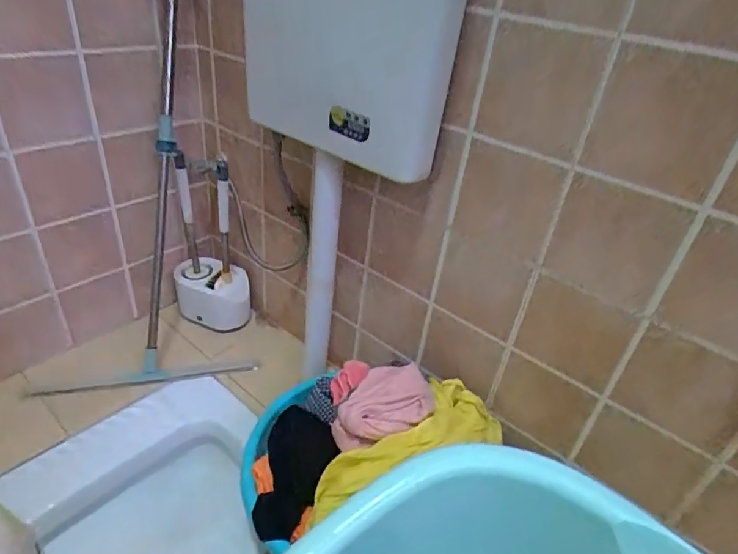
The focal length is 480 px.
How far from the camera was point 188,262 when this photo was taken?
4.027ft

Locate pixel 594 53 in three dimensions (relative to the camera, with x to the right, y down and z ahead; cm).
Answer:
(30.3, -30.1, 65.3)

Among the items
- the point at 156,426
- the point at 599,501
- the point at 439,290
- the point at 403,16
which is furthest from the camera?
the point at 156,426

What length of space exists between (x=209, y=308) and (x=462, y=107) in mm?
773

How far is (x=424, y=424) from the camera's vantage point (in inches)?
26.97

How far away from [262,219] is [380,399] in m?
0.574

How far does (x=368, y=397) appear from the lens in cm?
70.6

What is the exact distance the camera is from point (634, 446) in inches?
27.62

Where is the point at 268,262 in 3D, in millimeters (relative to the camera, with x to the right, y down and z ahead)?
(-240, -34, 1158)

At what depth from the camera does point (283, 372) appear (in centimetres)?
110.9

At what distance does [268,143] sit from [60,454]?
0.704 metres

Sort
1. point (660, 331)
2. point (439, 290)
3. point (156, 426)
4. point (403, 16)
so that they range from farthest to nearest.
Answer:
point (156, 426), point (439, 290), point (660, 331), point (403, 16)

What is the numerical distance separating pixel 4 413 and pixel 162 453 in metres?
0.332

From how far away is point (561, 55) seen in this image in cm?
65.3

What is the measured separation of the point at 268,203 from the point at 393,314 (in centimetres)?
37.8

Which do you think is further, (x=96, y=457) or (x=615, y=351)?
(x=96, y=457)

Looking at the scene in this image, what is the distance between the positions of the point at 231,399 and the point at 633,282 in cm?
81.6

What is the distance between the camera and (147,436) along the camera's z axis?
962 mm

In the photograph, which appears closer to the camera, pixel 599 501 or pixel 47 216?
pixel 599 501

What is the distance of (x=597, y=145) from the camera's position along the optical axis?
59.4 cm

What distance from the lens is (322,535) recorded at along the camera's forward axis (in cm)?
42.4

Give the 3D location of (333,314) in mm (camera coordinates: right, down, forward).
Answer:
(-76, 81, 1048)

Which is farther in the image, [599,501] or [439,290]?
[439,290]
